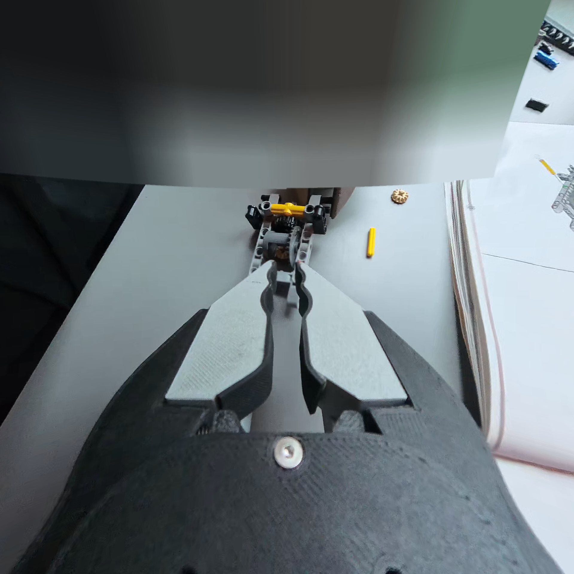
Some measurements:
<question>Distance of the point at (567, 248) from the lens (cm)?</question>
<answer>17.0cm</answer>
<question>Distance of the point at (508, 301) from the lens (cm)?</question>
<answer>15.2cm</answer>
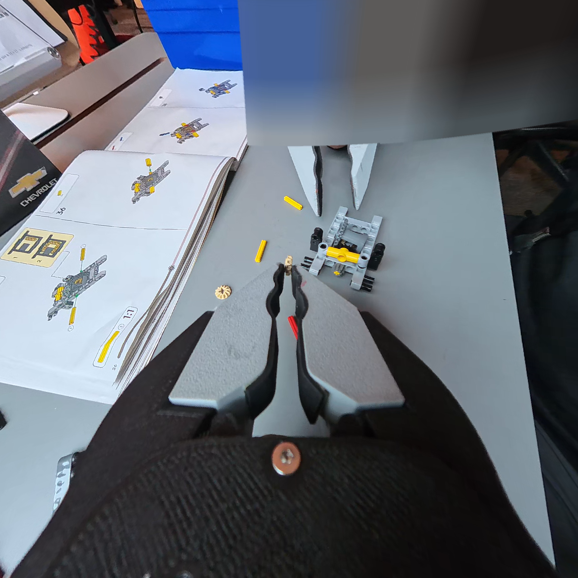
<question>Distance of the point at (352, 384) from the lens (cm)?</question>
<answer>6.9cm</answer>
<question>Distance of the point at (30, 257) from the lens (cm)?</question>
<answer>23.3cm</answer>
